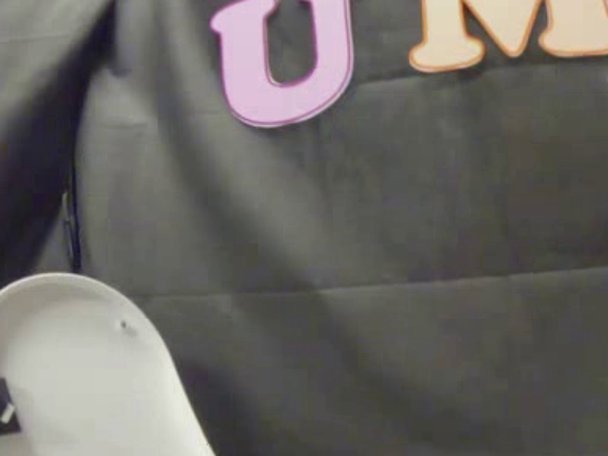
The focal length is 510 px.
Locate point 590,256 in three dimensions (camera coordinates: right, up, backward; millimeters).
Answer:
(412, -45, -658)

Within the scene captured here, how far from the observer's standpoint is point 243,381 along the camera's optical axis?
2.810ft

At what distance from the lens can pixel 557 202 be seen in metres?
0.67

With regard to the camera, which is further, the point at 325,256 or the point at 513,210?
the point at 325,256

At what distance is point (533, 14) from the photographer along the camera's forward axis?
2.140ft

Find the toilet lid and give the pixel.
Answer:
[78,427]

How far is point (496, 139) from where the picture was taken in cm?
69.8

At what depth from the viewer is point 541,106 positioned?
2.191 feet

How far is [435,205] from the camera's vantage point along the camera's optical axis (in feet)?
2.44

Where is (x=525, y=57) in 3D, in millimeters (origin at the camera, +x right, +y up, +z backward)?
(302, 300, -670)

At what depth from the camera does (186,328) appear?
2.930 feet

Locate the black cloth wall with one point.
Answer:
[508, 320]

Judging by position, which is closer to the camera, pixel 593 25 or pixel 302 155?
pixel 593 25

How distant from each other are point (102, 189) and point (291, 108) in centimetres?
41.8

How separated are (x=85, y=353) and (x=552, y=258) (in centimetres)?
69.4

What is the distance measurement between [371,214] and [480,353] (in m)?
0.30

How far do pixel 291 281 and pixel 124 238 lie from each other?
354 millimetres

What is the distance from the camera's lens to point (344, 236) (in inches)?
31.52

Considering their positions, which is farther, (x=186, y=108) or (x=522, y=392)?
(x=186, y=108)
